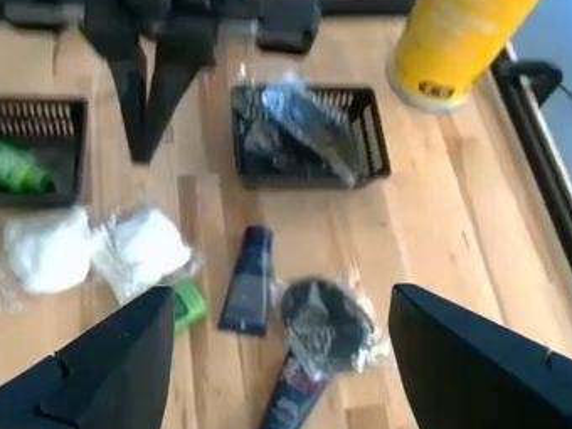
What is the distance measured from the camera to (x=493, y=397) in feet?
0.243

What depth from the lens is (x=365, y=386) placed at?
50.8cm

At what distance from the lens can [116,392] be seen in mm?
68

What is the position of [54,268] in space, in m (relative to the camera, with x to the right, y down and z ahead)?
(-0.210, 0.049, 0.477)

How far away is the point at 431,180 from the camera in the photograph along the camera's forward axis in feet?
2.041

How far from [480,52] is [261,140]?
0.245m

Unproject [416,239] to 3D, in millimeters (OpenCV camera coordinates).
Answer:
(135, 26, 586)

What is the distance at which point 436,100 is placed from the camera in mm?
646

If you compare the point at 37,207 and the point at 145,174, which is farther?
the point at 145,174

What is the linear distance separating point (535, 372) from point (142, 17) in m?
0.271

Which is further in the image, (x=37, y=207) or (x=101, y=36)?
(x=37, y=207)

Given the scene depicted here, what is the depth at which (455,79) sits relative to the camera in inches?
24.29

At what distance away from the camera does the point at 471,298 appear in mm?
567

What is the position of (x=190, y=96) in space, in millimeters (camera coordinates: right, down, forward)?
(-109, -134, 615)

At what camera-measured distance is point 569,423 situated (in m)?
0.061

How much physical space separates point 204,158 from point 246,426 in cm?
27.3

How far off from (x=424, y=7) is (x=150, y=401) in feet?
1.899

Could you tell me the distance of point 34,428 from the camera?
0.054 metres

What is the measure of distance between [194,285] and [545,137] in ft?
1.471

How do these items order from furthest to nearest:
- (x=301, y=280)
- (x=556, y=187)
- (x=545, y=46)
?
(x=545, y=46) → (x=556, y=187) → (x=301, y=280)

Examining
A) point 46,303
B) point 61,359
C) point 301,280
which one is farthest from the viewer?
point 301,280

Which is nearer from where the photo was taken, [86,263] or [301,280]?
[86,263]

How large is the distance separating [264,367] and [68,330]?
18.2 centimetres
